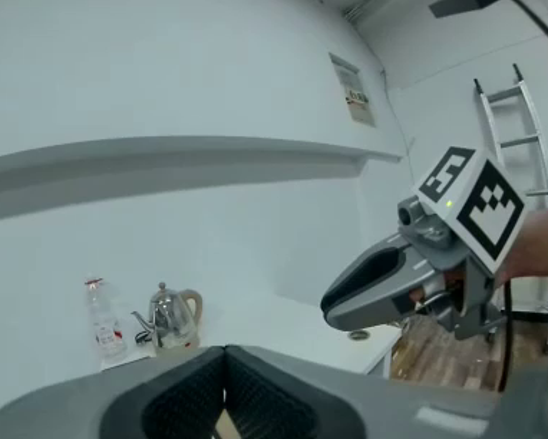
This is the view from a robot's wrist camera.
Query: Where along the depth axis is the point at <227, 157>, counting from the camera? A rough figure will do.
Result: 91 centimetres
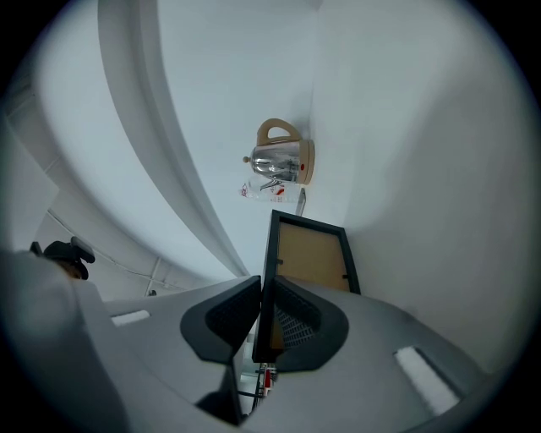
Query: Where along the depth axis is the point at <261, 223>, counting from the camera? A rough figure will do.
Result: 96 centimetres
